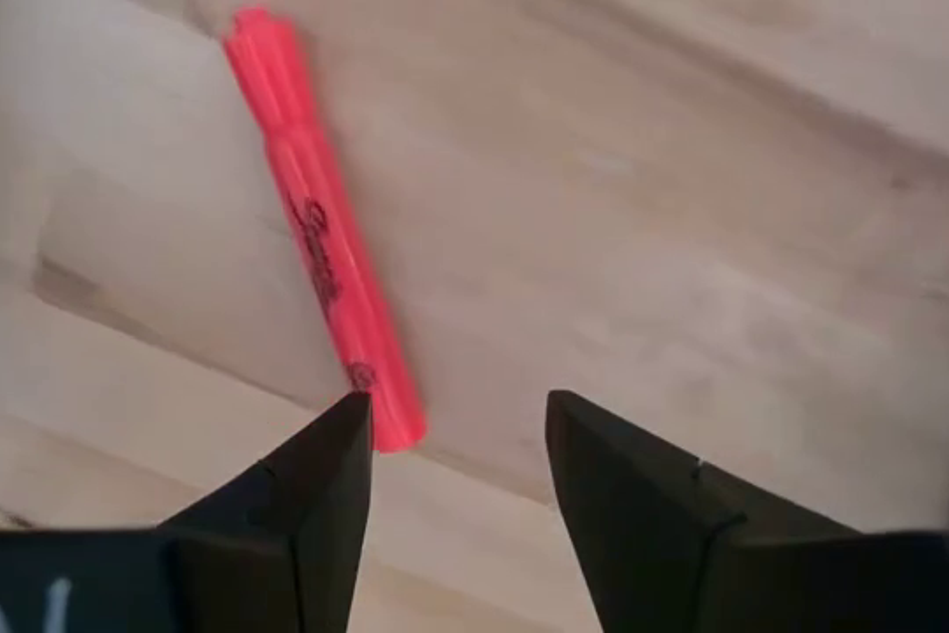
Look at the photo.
**Question:** For alignment with the red-pink marker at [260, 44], how should the TCP move sideways and vertically in the tool frame?
**Answer:** left: 4.7 cm and up: 7.2 cm

**Question:** How far in the gripper's pointing direction does the red-pink marker lie beyond the fingertips?
**Answer:** 5.6 cm

